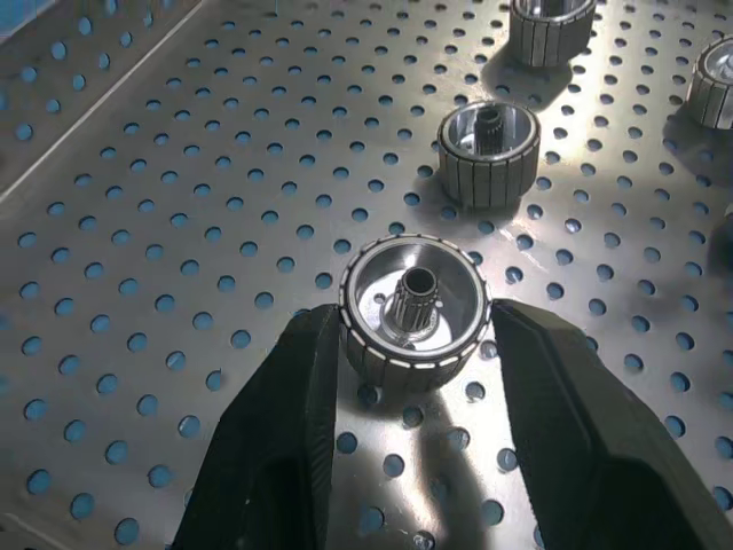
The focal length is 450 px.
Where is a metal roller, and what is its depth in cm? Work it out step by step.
Location: (548, 29)
Opposite edges: (510, 33), (590, 33)
Size in the image = 590 - 510 = 80 px
Physical size ≈ 3.4 cm
Depth = focal length × physical size / size in the image = 450 × 3.4 / 80 = 19.1 cm
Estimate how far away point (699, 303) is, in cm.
15.5
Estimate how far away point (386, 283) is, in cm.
12.3
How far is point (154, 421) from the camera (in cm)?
13.4
